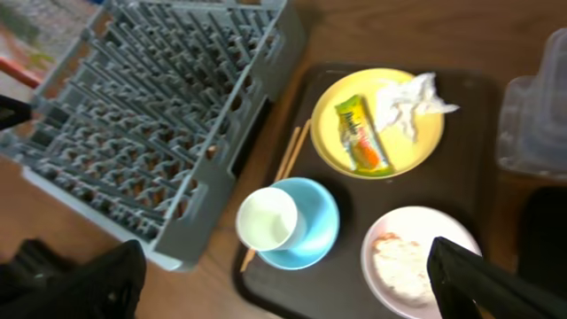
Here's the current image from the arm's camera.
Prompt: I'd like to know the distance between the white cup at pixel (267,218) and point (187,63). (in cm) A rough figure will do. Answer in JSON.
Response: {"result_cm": 42}

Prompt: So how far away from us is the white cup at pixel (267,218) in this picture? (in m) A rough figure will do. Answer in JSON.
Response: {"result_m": 0.35}

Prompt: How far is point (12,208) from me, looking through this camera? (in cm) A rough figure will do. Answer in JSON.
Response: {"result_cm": 63}

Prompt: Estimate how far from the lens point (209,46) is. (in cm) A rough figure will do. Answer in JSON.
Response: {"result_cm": 60}

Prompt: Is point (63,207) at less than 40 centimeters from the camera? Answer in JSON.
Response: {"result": false}

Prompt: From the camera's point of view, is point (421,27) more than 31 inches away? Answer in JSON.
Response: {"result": false}

